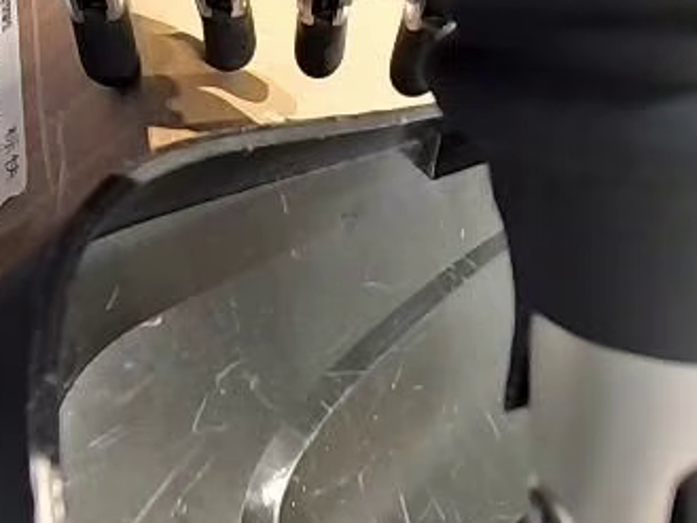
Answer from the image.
Q1. need distance the surface at x=356, y=257 to the surface at x=496, y=361
Tell me briefly.
A1. ~0.065 metres

Q2. Let me know the depth of the surface at x=39, y=73. Tell me briefly.
A2. Estimated at 0.180 metres.

Q3. Farther one, the surface at x=104, y=242 or the surface at x=401, y=293? Tell me briefly.
A3. Probably the surface at x=401, y=293.

Q4. The surface at x=356, y=257 vs the surface at x=64, y=261: is the first one nearer the camera?
A4. no

Q5. I'm trying to figure out if the surface at x=195, y=85 or the surface at x=496, y=361 is closer to the camera. Which? Answer in a sentence.
A5. The closer one is the surface at x=195, y=85.

Q6. Distance between the surface at x=104, y=242 and the surface at x=195, y=85 please
Tell me briefly.
A6. Best guess: 0.058 metres.

